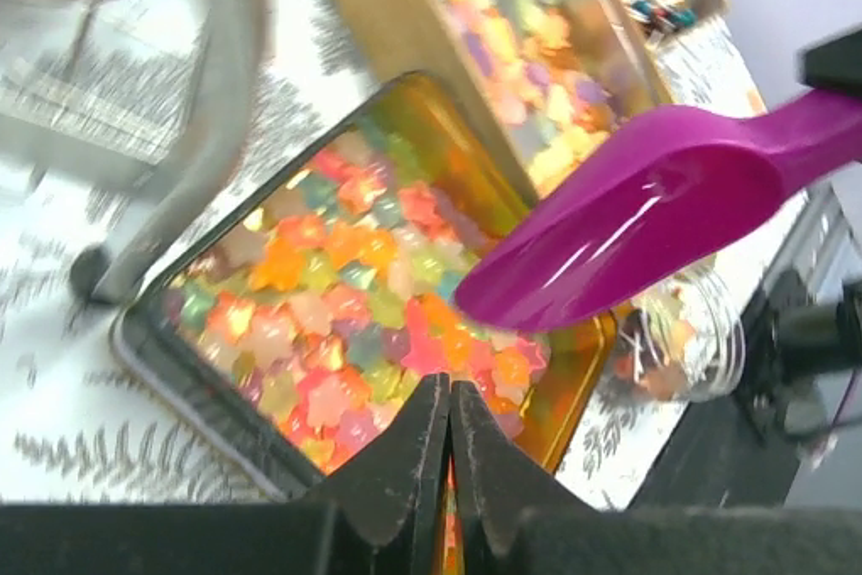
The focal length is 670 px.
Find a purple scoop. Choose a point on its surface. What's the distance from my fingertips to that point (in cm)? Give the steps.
Where the fingertips would meet: pixel (448, 392), depth ≈ 14.9 cm
Purple scoop: pixel (688, 178), depth ≈ 21.9 cm
Ahead = object depth - fingertip depth = 21.9 - 14.9 = 7.0 cm
Right of the fingertips ≈ 7.9 cm
Down from the fingertips ≈ -6.2 cm
Total distance = √(ahead² + right² + down²) = √(7.0² + 7.9² + (-6.2)²) = 12.2 cm
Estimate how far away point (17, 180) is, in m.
0.230
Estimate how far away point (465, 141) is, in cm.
31.5
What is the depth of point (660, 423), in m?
0.441
